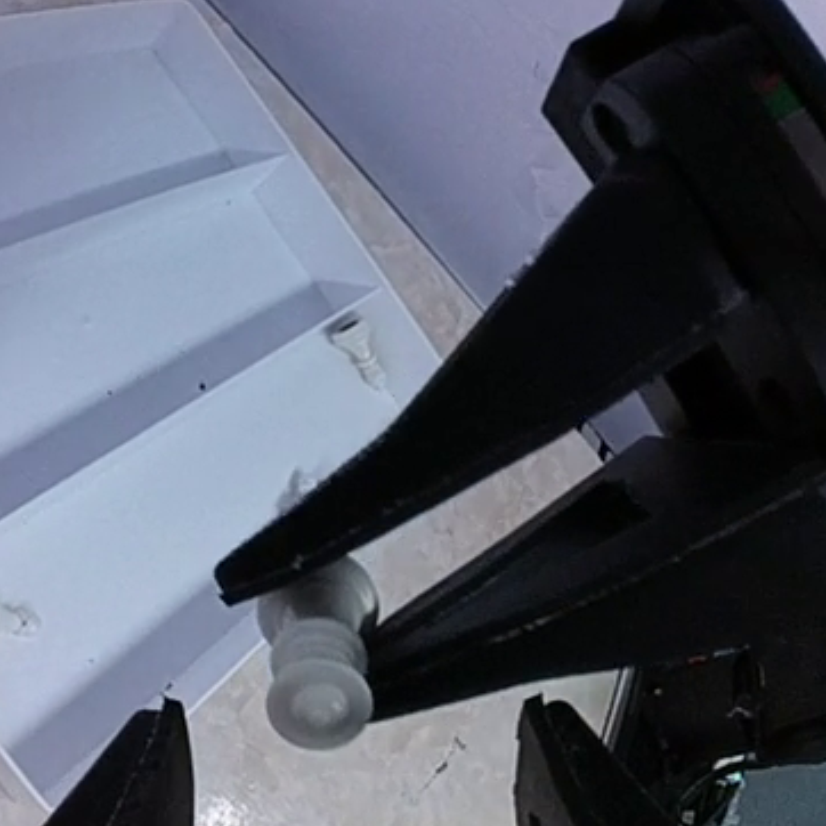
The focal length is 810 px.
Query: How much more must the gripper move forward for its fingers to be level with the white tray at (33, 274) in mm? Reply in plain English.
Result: The white tray: 221 mm.
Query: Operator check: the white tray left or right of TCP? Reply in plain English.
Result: The white tray? left.
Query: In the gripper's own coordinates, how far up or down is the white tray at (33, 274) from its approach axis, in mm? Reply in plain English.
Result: Shift 21 mm down.
